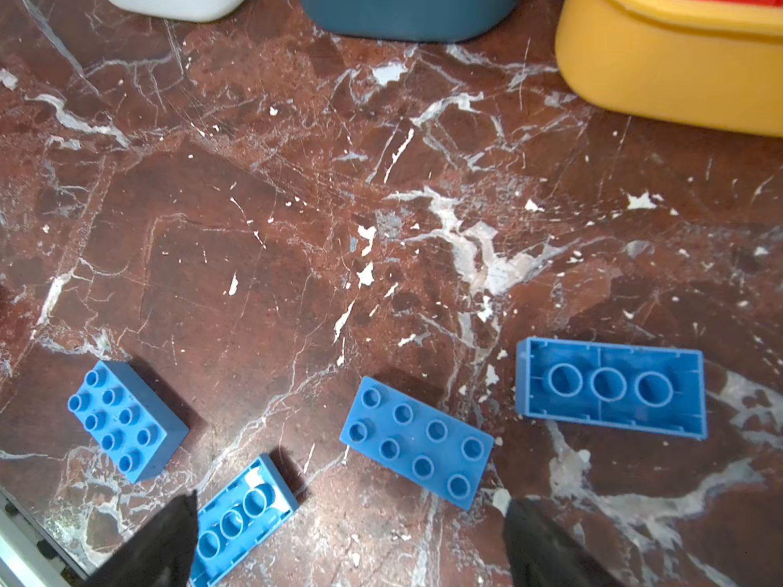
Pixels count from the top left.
Q1. Along its longest axis, how long is the stud-up blue lego @ 122,412 (cm)? Number only.
A1. 6.7

Q2. What is the depth value of the stud-up blue lego @ 122,412 (cm)? Number only.
A2. 19.3

Q3. At what distance from the camera does the blue brick @ 246,512 appear (cm)? Number only.
A3. 17.8

Q4. Estimate how far from the lens the yellow tub is. In cm, please. Number only.
A4. 13.6

